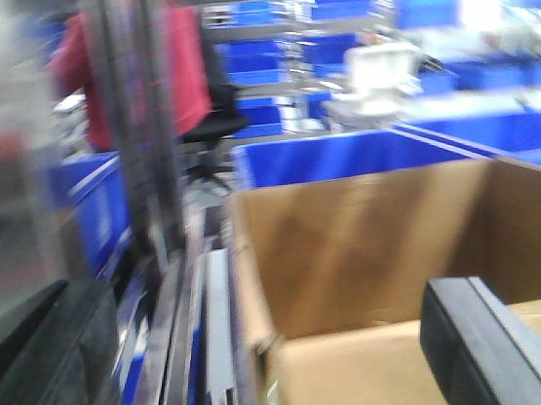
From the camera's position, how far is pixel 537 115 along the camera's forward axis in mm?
1208

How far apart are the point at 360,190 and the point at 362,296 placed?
138 millimetres

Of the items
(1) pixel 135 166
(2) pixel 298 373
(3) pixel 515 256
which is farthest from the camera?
(1) pixel 135 166

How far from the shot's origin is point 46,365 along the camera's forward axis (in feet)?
0.28

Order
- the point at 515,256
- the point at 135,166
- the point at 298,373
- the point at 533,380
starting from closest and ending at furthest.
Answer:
the point at 533,380 < the point at 298,373 < the point at 515,256 < the point at 135,166

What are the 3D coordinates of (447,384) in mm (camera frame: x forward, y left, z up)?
(94, -33, -34)

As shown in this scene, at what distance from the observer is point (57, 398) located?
3.22 inches

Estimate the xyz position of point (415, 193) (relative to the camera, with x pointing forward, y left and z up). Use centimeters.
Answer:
(58.0, -17.3, 1.1)

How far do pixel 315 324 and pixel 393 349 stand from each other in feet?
1.24

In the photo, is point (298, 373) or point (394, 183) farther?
point (394, 183)

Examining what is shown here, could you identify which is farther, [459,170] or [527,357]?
[459,170]

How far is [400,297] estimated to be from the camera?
616 millimetres

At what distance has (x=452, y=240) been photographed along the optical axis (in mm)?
607

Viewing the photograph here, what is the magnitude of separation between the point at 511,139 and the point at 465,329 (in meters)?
1.33

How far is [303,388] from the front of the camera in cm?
23.2

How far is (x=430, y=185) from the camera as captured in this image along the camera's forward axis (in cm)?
58.2

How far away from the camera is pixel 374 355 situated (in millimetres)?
245

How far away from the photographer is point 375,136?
0.96m

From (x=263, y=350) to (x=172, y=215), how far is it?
0.64m

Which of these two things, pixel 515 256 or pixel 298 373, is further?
pixel 515 256

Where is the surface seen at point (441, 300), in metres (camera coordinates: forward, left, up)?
(0.098, -0.034, -0.019)

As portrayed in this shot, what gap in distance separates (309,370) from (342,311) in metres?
0.39

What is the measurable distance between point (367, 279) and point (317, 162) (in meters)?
0.41
